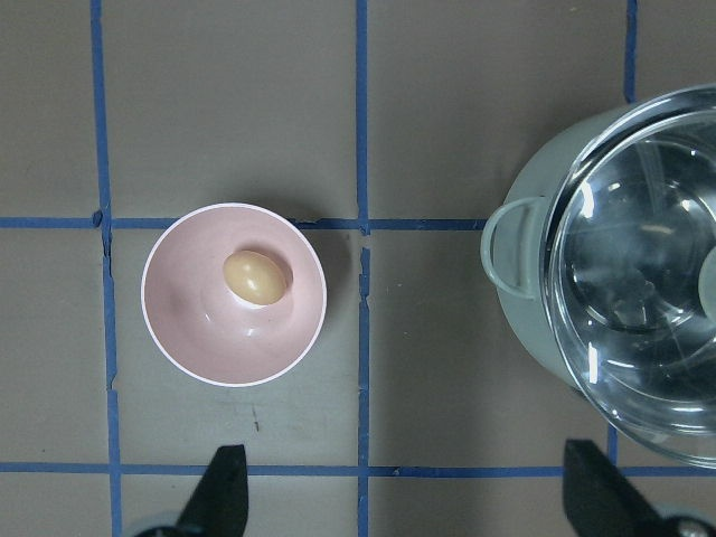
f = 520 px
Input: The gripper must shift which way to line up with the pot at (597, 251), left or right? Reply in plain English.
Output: The pot at (597, 251) is positioned to the gripper's right.
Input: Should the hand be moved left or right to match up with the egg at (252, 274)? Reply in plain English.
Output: Horizontally, the egg at (252, 274) is offset from the gripper to the left.
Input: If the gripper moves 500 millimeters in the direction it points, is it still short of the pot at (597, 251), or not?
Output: No.
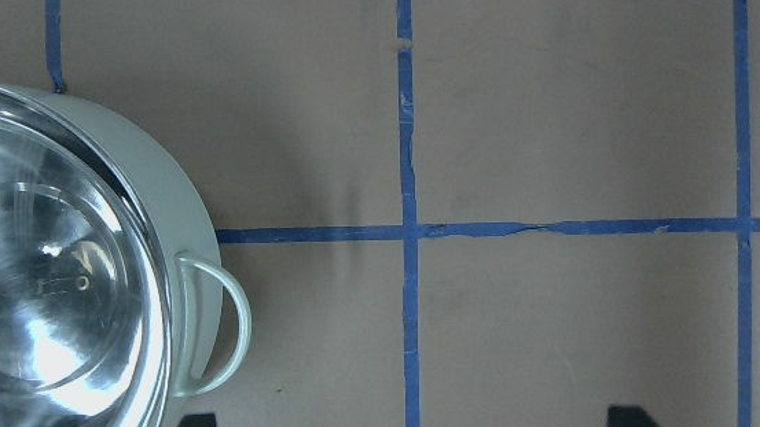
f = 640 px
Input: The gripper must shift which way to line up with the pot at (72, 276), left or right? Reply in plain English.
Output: The pot at (72, 276) is positioned to the gripper's left.
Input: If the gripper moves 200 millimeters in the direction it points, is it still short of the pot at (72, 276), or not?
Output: Yes.
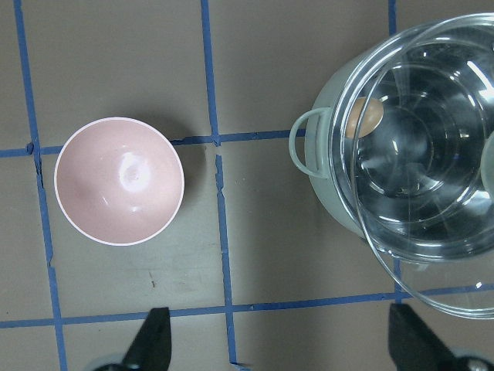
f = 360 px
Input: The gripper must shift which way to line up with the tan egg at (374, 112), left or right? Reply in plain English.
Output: The tan egg at (374, 112) is positioned to the gripper's right.
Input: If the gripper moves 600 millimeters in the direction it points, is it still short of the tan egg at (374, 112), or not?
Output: No.
